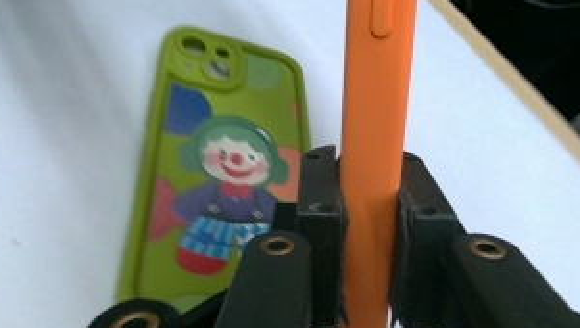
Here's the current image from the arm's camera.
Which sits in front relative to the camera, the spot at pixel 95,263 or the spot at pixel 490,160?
The spot at pixel 95,263.

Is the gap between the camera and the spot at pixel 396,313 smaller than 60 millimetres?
No.

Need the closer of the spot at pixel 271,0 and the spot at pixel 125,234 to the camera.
The spot at pixel 125,234.

